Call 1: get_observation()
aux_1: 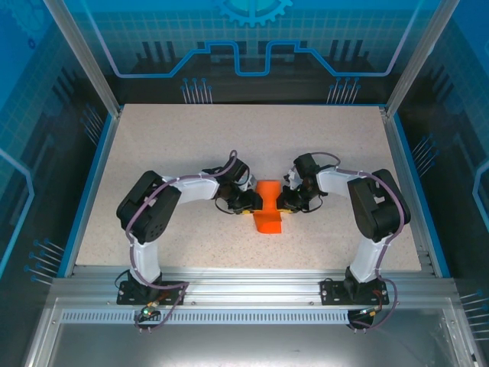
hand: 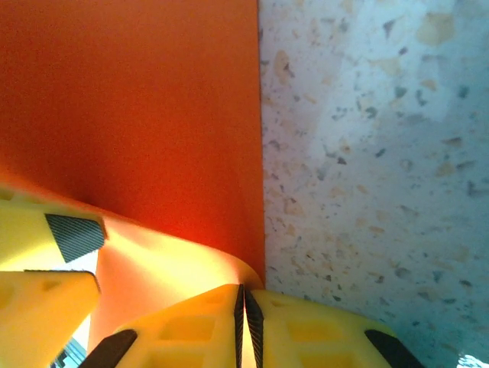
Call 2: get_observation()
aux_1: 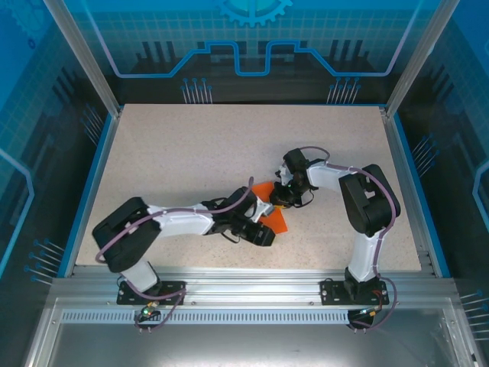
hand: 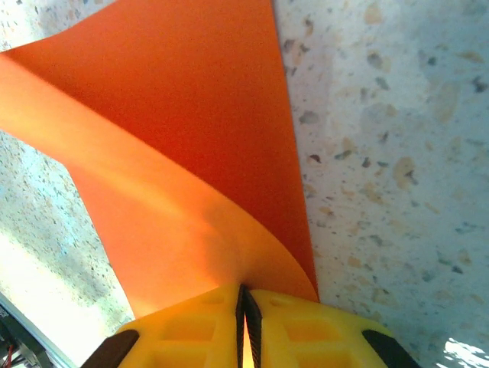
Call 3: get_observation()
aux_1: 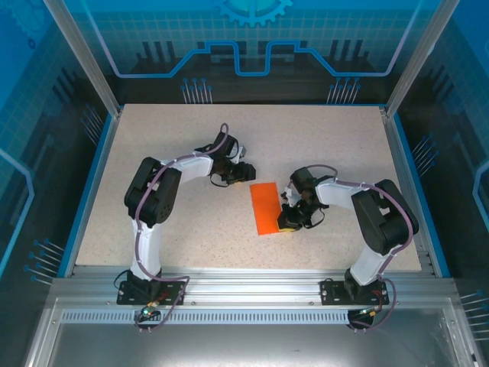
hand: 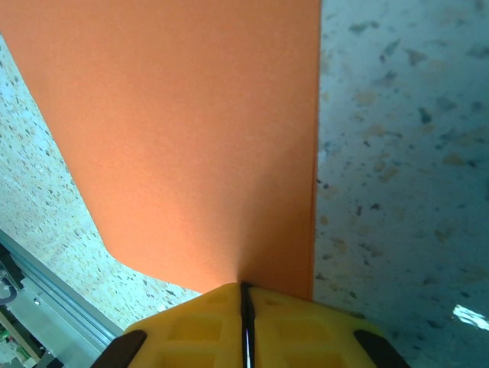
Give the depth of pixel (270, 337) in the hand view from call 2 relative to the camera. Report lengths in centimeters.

Roughly 5.9 cm.

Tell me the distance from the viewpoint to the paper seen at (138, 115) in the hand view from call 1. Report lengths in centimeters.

7.4 cm or so.

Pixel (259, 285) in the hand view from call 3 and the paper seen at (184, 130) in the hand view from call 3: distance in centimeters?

Best guess: 4.8 cm.

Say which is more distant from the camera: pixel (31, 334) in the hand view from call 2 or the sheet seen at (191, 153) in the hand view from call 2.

The more distant is pixel (31, 334) in the hand view from call 2.

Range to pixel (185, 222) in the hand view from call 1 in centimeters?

About 8.3 cm.

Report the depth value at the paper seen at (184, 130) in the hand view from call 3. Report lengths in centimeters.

Close to 7.1 cm.

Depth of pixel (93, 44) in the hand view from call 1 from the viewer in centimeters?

Around 7.0 cm.

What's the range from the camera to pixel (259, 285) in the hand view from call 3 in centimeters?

Close to 8.6 cm.

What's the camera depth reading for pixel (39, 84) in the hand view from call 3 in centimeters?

About 9.8 cm from the camera.

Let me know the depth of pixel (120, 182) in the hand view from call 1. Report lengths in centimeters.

The depth is 8.5 cm.

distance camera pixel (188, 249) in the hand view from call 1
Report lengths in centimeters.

9.4 cm, roughly.

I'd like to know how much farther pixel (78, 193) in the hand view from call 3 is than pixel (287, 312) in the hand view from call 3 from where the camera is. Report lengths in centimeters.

Around 5.8 cm deeper.

